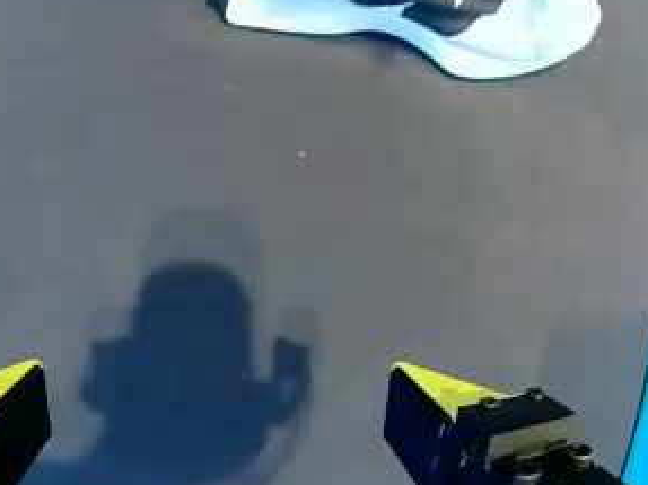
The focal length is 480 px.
Question: Can you tell how far pixel (132, 84) is from the camera (centimetres)? Just the number.
Answer: 26.2

Question: Pixel (407, 285) is how far from the camera (centimetres)? Just the number.
Answer: 29.8

Question: What is the distance between the camera and pixel (208, 41) (centimetres)? Just the number.
Answer: 27.4

Question: how about pixel (518, 62), is it farther than 19 cm from the camera
Reply YES or NO.
Answer: YES

Question: Camera distance of pixel (127, 450) (centimetres)? Just the number.
Answer: 25.6

Question: So how far away from us is pixel (371, 14) in this picture (centimetres)? Just the number.
Answer: 26.9

